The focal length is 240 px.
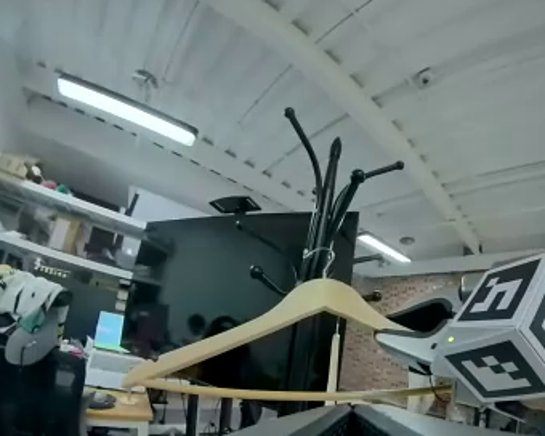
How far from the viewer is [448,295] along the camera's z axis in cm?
18.1

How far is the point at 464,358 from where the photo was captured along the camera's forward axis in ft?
0.314

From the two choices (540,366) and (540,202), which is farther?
(540,202)

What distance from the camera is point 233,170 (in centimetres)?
293.1

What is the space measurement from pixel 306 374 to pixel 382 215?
319.4cm

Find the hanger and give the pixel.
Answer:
(311, 305)

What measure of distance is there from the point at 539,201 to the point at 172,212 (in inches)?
182.84

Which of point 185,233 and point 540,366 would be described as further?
point 185,233

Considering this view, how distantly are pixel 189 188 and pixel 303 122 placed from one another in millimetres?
1614

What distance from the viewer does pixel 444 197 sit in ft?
7.306

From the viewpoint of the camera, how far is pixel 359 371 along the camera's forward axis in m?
3.651

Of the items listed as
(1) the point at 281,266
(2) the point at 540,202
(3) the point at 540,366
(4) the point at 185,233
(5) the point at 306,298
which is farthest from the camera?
(2) the point at 540,202

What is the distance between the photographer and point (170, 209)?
3553 millimetres

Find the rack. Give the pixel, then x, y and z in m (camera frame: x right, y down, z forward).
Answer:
(324, 196), at (0.109, -0.049, 0.523)

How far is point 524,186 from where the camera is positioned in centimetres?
167.4

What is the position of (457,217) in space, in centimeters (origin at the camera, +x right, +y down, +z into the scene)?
(218.6, -11.6, 239.0)

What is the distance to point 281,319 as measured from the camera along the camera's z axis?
0.837ft

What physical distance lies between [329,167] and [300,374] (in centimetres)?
44.8

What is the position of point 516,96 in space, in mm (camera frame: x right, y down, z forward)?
(1547, -980, 1103)
